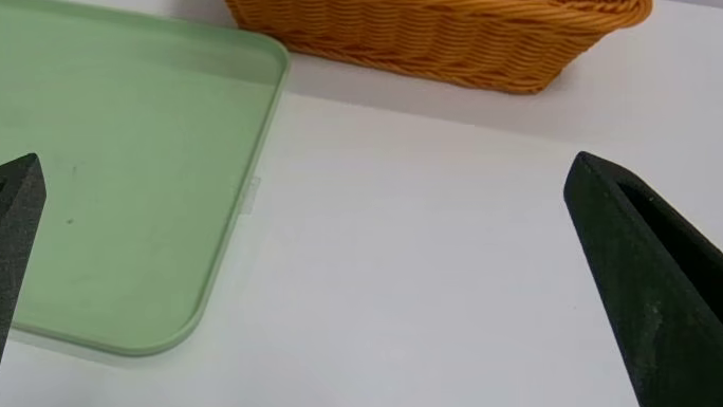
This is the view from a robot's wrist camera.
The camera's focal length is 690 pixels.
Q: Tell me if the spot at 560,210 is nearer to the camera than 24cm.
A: no
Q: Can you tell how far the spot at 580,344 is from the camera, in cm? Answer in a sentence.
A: The distance from the camera to the spot at 580,344 is 37.2cm.
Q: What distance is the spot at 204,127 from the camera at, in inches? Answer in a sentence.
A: The spot at 204,127 has a depth from the camera of 17.1in.
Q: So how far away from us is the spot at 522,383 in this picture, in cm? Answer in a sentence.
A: The estimated depth of the spot at 522,383 from the camera is 35.1cm.
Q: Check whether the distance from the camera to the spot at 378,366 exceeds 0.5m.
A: no
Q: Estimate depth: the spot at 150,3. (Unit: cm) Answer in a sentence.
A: The distance from the camera to the spot at 150,3 is 52.7cm.
